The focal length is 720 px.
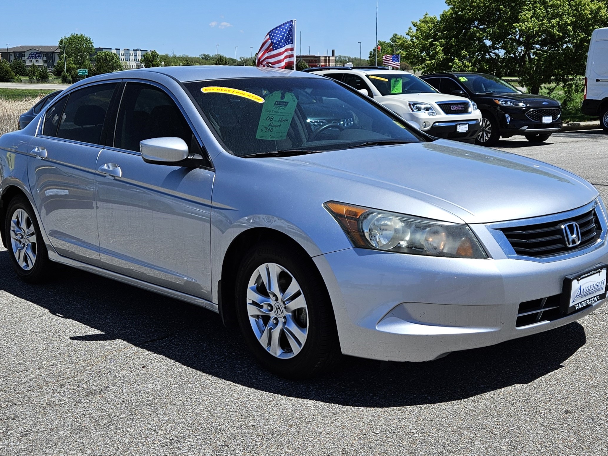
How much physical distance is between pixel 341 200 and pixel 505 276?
2.66ft

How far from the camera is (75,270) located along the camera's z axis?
19.6 feet

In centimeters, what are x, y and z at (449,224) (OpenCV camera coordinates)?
(64, -2, 319)

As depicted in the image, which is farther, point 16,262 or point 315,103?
point 16,262

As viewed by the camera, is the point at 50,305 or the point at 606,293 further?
the point at 50,305

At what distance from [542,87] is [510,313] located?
30310mm

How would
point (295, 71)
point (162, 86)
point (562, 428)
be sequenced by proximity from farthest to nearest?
point (295, 71), point (162, 86), point (562, 428)

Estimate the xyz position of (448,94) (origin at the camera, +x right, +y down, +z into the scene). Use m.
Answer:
(3.44, -3.18, 17.18)

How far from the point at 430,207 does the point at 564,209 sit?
72 cm

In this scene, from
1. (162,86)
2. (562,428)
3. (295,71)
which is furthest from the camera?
(295,71)

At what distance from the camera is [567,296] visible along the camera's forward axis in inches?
132

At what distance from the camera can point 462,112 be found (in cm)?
1497

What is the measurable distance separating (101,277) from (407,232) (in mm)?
3431

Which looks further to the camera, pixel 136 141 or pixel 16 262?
pixel 16 262

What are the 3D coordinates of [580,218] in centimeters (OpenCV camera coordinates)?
(137, -5, 359)

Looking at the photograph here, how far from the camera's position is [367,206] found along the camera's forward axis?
10.8 feet

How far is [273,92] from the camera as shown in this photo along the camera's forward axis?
4.50 metres

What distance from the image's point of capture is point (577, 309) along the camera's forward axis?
3466 millimetres

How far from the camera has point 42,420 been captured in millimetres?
3308

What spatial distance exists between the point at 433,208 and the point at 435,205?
0.09 feet

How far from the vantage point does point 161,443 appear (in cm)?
305

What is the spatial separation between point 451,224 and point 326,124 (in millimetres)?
1562

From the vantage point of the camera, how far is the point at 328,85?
504cm
